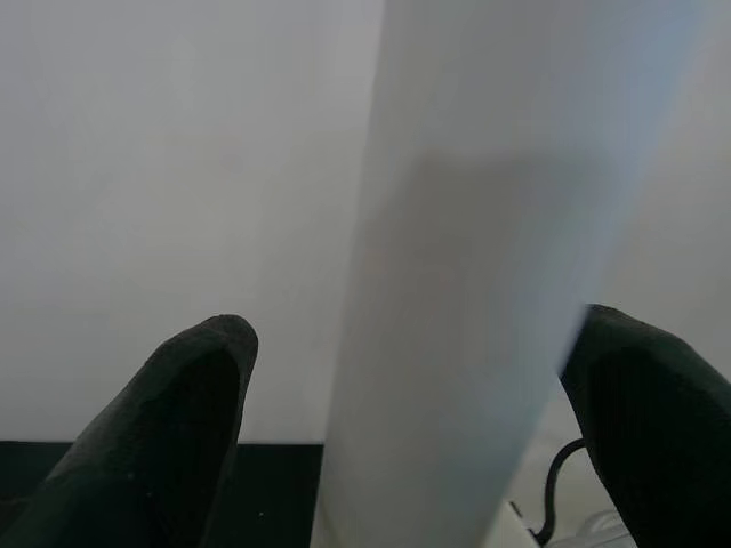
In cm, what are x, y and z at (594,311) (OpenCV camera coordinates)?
(4.2, 0.7, 8.8)

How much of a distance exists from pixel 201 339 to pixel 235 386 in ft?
0.039

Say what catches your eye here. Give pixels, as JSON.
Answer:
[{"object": "leg", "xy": [480, 285]}]

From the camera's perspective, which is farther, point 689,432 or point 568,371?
point 568,371

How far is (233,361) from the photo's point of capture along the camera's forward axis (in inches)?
3.39

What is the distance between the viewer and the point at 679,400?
68 mm

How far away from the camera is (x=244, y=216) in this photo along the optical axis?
1.085ft

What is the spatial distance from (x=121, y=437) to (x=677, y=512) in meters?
0.076

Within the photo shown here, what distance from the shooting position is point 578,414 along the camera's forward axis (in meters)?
0.087

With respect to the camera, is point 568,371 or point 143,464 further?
point 568,371

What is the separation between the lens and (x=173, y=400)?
6.7 cm

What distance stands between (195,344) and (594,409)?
70 mm

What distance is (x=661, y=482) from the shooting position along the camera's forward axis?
0.221 feet

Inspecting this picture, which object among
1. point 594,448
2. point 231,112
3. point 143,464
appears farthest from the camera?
point 231,112

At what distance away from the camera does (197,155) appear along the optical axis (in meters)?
0.308

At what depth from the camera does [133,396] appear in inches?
2.62

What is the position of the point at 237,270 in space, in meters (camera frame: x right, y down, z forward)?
(-0.099, -0.002, 0.351)
